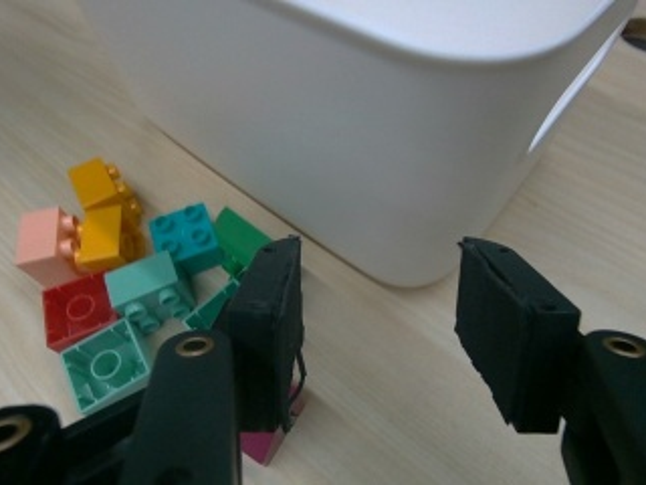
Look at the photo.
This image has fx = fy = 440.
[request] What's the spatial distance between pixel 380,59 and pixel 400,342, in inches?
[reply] approx. 5.7 inches
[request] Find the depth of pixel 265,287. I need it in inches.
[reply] approx. 3.1 inches
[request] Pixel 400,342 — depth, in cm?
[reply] approx. 21.7 centimeters
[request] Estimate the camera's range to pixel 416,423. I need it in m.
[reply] approx. 0.197 meters
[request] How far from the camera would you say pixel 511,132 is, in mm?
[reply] approx. 126 millimeters
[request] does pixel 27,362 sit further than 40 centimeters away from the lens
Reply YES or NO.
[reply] NO
